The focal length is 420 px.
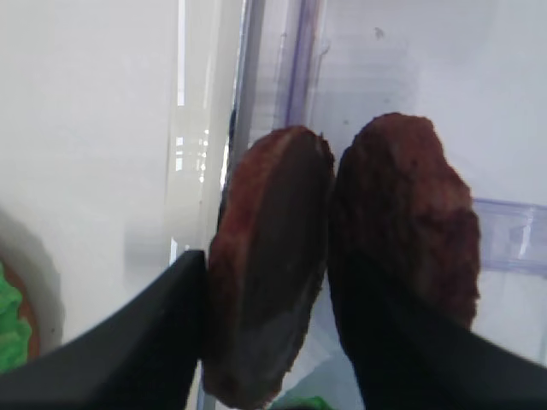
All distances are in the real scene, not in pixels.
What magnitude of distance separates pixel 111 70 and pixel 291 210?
0.322 feet

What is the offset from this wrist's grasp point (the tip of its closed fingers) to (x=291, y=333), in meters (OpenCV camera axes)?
(0.006, 0.023, 0.020)

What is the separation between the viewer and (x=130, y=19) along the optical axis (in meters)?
0.166

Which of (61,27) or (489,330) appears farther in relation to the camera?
(489,330)

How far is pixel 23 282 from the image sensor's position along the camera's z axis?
175 mm

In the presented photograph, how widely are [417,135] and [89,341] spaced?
9.5 centimetres

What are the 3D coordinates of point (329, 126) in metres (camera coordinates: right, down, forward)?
(0.024, -0.029, 0.186)

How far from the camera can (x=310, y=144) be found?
0.133 meters

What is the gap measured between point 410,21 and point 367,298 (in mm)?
138

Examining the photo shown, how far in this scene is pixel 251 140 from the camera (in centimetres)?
18.1

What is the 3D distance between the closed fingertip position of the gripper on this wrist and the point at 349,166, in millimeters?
54

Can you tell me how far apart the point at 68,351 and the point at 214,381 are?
5.1cm

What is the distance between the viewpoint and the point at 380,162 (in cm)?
12.7

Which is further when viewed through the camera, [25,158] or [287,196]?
[25,158]

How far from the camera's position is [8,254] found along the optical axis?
0.173m

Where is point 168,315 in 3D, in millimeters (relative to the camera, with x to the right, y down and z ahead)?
(-21, 25, 84)

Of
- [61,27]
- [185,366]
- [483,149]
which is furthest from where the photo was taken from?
[483,149]

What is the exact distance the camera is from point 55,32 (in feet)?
0.535

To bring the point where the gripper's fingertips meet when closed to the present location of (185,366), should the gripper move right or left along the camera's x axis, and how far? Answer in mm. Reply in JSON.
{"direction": "left", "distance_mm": 17}

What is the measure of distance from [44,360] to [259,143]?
2.90 inches

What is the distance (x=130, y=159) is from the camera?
0.570ft

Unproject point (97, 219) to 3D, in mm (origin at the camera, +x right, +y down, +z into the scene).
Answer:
(-75, 12, 176)

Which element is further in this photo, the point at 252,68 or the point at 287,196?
the point at 252,68

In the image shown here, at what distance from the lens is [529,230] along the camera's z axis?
20.5 centimetres

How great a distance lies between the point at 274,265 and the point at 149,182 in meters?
0.082

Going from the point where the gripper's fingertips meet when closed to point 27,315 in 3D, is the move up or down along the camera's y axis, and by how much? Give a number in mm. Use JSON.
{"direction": "down", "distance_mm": 23}

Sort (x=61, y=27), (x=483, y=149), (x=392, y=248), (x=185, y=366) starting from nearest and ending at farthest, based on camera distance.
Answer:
(x=185, y=366) < (x=392, y=248) < (x=61, y=27) < (x=483, y=149)
